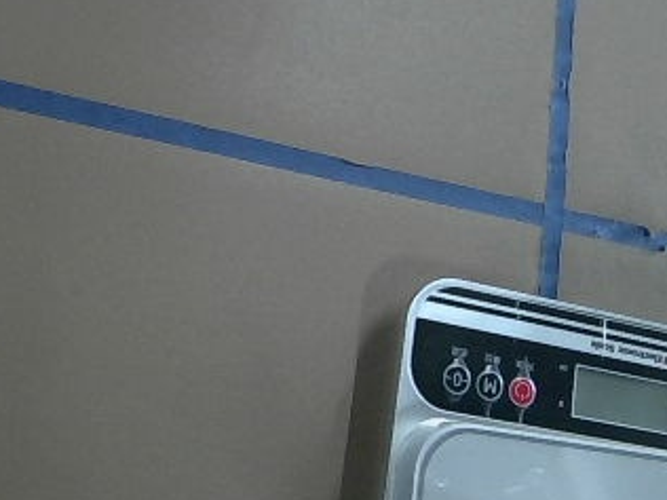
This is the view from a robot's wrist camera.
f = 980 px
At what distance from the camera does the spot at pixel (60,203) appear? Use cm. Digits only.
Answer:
34.6
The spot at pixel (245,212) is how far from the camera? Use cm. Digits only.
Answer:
37.5
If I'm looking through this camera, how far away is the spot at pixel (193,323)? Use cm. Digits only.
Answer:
36.1
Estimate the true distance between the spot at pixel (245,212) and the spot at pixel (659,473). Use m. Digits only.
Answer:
0.193
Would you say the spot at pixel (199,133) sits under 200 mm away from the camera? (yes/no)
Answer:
No
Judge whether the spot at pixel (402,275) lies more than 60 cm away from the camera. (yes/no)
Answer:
No
